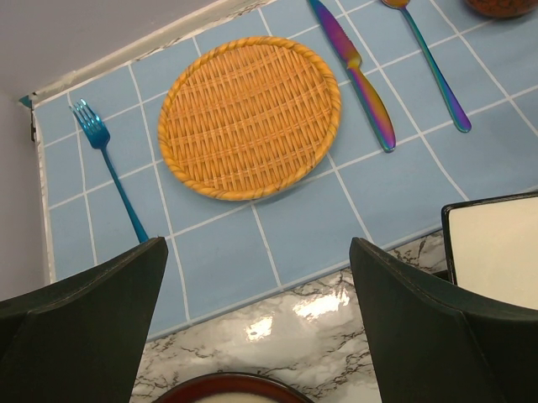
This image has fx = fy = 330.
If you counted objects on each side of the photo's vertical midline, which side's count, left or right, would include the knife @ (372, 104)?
right
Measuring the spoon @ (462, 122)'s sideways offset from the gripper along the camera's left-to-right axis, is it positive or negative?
positive
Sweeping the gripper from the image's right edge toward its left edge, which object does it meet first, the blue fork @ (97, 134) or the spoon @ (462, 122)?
the spoon
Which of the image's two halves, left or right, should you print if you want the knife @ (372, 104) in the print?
right
